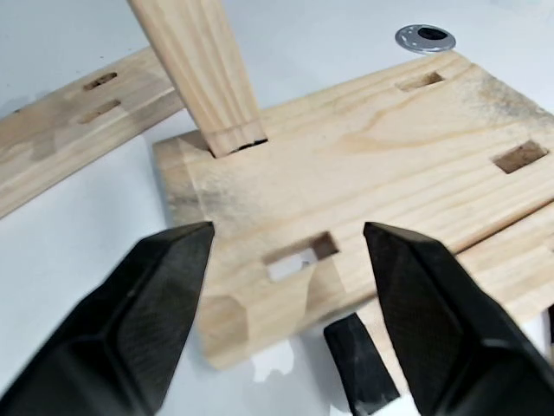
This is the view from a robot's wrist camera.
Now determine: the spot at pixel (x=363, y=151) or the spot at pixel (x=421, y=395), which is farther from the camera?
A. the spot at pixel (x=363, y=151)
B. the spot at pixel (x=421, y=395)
A. the spot at pixel (x=363, y=151)
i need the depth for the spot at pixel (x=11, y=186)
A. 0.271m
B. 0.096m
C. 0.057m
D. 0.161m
D. 0.161m
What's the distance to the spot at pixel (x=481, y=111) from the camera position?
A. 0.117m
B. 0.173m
B. 0.173m
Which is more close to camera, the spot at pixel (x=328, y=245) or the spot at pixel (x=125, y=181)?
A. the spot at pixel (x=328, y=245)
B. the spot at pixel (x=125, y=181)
A. the spot at pixel (x=328, y=245)
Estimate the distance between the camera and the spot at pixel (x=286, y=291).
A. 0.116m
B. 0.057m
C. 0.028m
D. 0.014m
A. 0.116m
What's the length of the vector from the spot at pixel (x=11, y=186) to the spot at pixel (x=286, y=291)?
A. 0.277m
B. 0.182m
B. 0.182m
